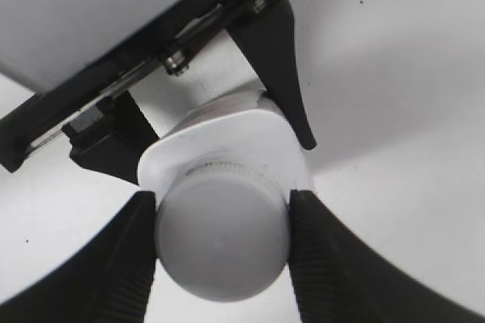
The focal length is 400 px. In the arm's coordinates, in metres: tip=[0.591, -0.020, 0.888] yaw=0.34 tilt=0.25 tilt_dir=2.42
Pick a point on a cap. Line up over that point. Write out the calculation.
Cap: at (222, 243)
Going straight down, the gripper lands at: (223, 221)
Error right in the picture ~ 0.003 m
Error up in the picture ~ 0.004 m
Picture right, in the arm's axes = (cos(yaw), sin(yaw)) = (cos(0.34), sin(0.34)) = (0.943, 0.333)
Picture up, in the arm's axes = (-sin(yaw), cos(yaw)) = (-0.333, 0.943)
Move = error right * picture right + error up * picture up = 0.003 * (0.943, 0.333) + 0.004 * (-0.333, 0.943) = (0.001, 0.005) m
Goal = tip + move = (0.591, -0.020) + (0.001, 0.005) = (0.592, -0.015) m
Length of the move = sqrt(0.001**2 + 0.005**2) = 0.005 m
Lined up before the move (within 0.02 m)? 0.005 < 0.02, so yes
